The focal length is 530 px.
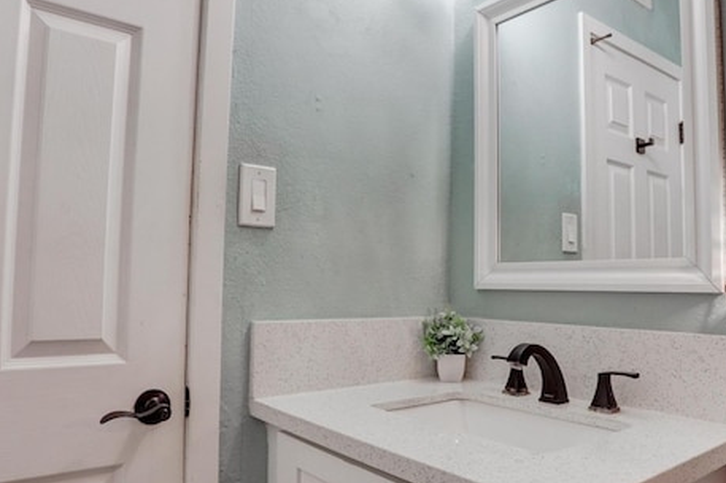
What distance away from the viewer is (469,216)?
1.38 metres

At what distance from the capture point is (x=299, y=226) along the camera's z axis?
3.76ft

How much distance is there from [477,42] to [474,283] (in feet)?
2.02

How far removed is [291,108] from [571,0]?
0.67 meters

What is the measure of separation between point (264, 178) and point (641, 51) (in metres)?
0.80

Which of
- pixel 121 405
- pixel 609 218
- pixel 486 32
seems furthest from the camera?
pixel 486 32

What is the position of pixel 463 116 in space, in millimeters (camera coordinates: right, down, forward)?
(266, -328, 1436)

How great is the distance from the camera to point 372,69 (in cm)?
130

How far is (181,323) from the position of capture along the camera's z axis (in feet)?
3.27

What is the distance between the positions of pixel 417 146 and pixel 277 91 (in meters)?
0.40

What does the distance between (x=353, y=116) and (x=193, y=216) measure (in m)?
0.46

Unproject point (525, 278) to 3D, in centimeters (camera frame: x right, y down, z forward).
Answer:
(37, 9, 122)

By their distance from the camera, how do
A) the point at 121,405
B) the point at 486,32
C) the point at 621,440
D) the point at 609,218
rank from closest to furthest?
1. the point at 621,440
2. the point at 121,405
3. the point at 609,218
4. the point at 486,32

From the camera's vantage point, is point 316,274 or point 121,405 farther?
point 316,274

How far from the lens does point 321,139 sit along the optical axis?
1201 millimetres

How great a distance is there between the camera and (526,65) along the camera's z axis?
131cm

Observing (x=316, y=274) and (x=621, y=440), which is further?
(x=316, y=274)

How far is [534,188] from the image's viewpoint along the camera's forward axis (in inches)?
50.0

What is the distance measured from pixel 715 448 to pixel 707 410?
0.51 ft

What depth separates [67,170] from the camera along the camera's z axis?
920mm

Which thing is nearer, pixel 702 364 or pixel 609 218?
pixel 702 364

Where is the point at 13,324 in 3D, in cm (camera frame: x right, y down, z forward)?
(-57, 14, 86)

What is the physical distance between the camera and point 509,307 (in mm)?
1260
